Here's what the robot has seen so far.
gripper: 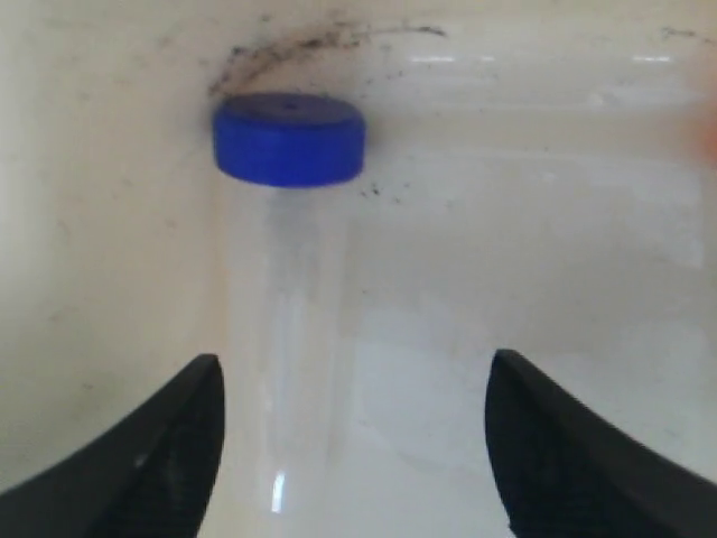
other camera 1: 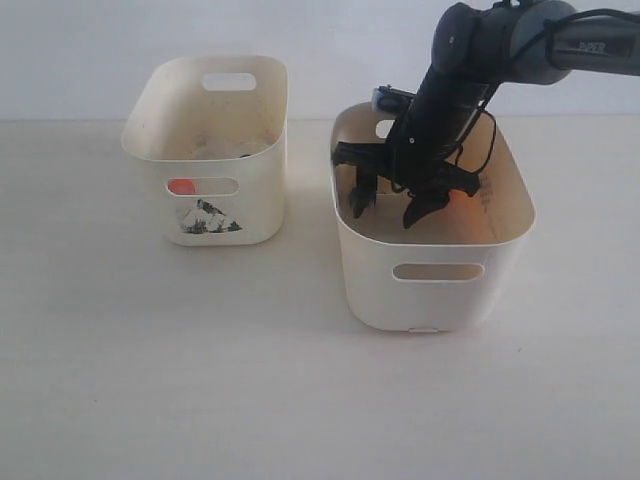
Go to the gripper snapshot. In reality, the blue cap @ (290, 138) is 0.032 metres wide.
